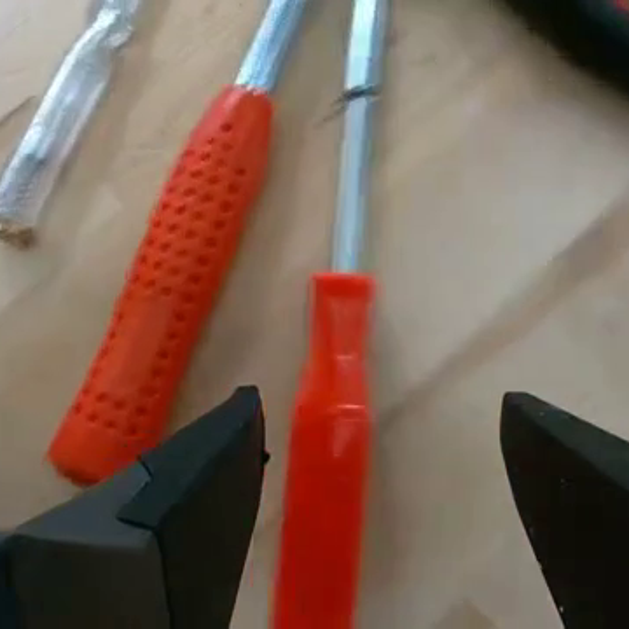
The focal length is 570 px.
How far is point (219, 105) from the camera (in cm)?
14.9
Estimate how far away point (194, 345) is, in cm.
14.7
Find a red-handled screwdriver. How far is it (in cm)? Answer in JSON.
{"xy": [116, 421], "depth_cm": 13.6}
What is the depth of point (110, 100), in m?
0.16
